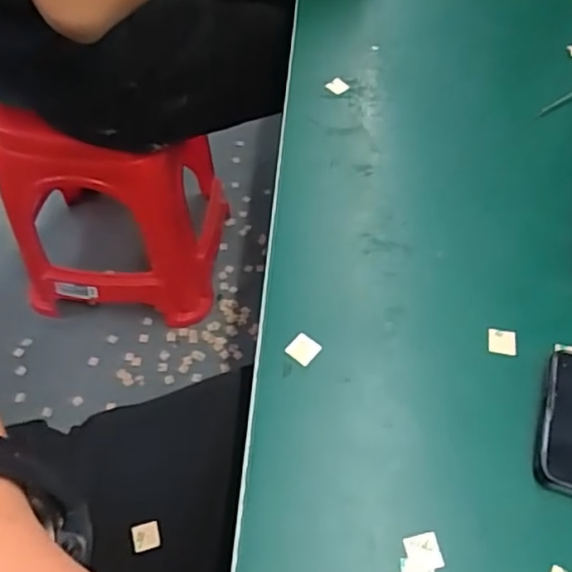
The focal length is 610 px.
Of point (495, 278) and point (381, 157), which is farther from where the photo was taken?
point (381, 157)

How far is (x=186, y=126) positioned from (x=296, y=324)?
1.947 feet

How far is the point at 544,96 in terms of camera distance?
474mm

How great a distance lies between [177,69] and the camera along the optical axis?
745mm

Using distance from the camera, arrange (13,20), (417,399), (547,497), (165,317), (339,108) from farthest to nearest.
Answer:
1. (165,317)
2. (13,20)
3. (339,108)
4. (417,399)
5. (547,497)

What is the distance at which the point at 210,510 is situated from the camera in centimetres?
36.9

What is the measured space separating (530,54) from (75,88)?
1.721 ft

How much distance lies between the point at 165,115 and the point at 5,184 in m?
0.324

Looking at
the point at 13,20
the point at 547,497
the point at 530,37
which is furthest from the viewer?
the point at 13,20

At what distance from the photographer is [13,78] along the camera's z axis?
750 millimetres

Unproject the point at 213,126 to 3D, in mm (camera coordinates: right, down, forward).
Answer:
(-106, -236, 893)

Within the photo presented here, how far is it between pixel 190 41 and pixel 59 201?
0.700m

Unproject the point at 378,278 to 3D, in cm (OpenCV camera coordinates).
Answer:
(5.8, -0.5, 37.6)

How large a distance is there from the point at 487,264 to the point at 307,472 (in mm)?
174

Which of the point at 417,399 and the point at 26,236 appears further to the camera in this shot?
the point at 26,236

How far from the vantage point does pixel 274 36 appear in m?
0.811

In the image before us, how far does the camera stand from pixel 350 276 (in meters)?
0.375

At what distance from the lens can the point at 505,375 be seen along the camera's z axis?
0.337 meters

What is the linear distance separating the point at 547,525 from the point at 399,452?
0.253 feet

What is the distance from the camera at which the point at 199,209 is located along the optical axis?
1400mm

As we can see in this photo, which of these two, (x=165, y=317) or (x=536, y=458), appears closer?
(x=536, y=458)

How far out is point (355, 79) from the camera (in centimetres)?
48.7

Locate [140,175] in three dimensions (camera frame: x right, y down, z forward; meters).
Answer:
(-0.217, -0.167, 0.920)
